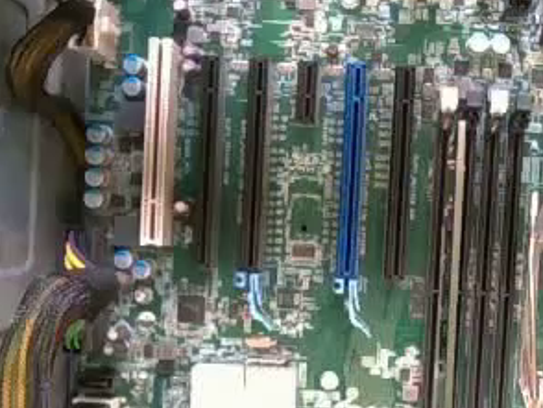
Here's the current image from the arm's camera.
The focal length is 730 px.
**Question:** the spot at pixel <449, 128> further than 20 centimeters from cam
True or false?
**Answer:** true

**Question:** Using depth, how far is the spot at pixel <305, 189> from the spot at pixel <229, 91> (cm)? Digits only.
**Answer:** 5.2

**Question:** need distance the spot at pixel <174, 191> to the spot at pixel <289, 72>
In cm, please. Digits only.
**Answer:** 7.0

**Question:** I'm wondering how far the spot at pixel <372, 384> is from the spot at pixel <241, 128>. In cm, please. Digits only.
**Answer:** 12.4

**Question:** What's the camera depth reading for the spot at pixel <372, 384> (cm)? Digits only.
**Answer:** 30.7

